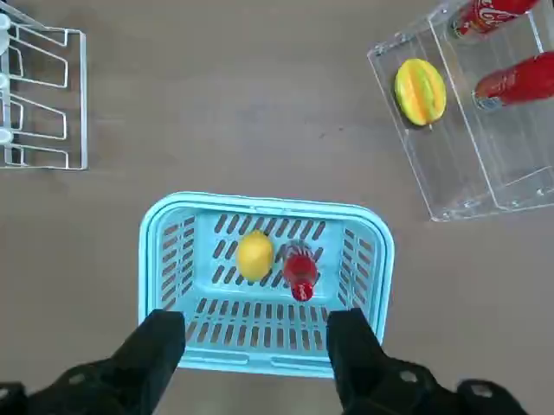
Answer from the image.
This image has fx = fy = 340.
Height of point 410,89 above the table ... 0.053 meters
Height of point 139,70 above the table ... 0.000 meters
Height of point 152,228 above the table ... 0.179 meters
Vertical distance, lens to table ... 0.587 meters
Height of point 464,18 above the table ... 0.129 meters
